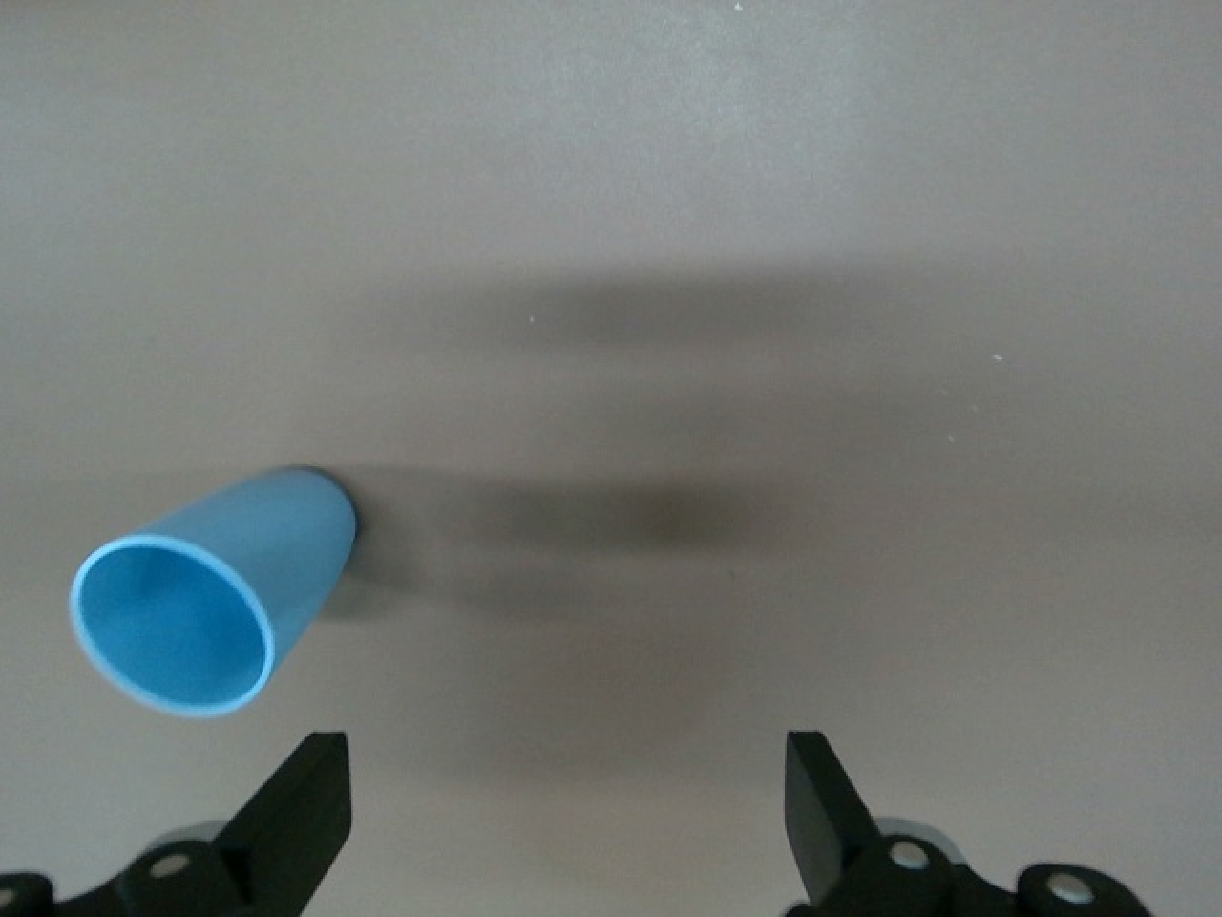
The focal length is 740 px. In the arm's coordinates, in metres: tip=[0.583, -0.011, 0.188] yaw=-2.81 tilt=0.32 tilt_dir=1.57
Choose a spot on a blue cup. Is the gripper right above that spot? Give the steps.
Blue cup: pixel (193, 602)
Spot straight below the gripper: (638, 439)
Error right in the image ≈ -0.199 m
Error up in the image ≈ -0.061 m
Image right, in the arm's axes = (cos(yaw), sin(yaw)) = (cos(-2.81), sin(-2.81)) = (-0.946, -0.326)
Image up, in the arm's axes = (-sin(yaw), cos(yaw)) = (0.326, -0.946)
Move = error right × image right + error up × image up = -0.199 × (-0.946, -0.326) + (-0.061) × (0.326, -0.946) = (0.168, 0.123) m
New position = tip + move = (0.583, -0.011) + (0.168, 0.123) = (0.751, 0.112) m
Length of the move = √(0.168² + 0.123²) = 0.208 m
Lined up (within 0.02 m)? 0.208 ≥ 0.02, so no
